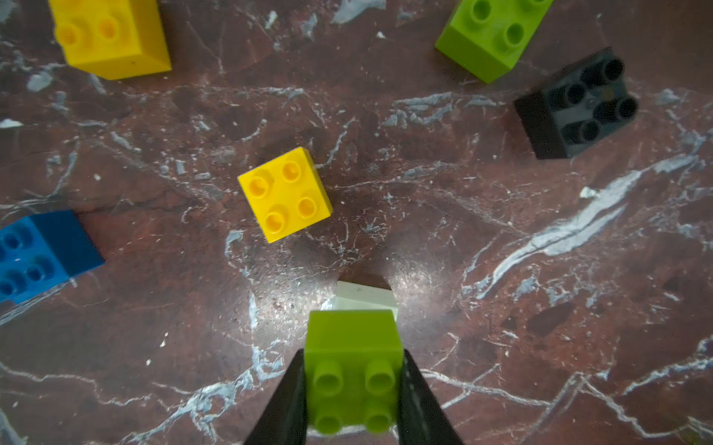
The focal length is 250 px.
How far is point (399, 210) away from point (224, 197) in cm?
9.4

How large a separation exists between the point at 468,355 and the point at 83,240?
0.735ft

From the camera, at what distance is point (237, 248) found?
138mm

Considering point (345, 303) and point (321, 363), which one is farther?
point (345, 303)

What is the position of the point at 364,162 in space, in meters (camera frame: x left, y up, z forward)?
(-0.007, 0.028, 0.130)

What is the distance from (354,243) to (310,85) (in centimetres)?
7.9

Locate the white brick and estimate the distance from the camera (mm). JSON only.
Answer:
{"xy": [366, 296], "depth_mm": 134}

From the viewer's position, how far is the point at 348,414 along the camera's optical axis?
8.3cm

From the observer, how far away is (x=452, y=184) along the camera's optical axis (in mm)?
132

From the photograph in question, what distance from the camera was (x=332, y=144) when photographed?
12.8 cm

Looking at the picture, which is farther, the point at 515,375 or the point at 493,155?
the point at 515,375

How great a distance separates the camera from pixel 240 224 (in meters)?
0.14

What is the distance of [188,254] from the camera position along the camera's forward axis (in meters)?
0.14

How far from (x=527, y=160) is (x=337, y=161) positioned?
9.9cm

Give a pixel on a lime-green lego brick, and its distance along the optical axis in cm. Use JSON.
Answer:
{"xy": [353, 369], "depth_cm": 8.0}

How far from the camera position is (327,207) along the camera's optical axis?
11.5 cm

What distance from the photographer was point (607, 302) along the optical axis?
14.5cm

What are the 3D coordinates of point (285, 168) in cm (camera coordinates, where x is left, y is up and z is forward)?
(2.9, 2.1, 11.0)

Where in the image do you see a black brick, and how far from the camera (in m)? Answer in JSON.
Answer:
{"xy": [574, 104], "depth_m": 0.105}

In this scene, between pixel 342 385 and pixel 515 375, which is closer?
pixel 342 385
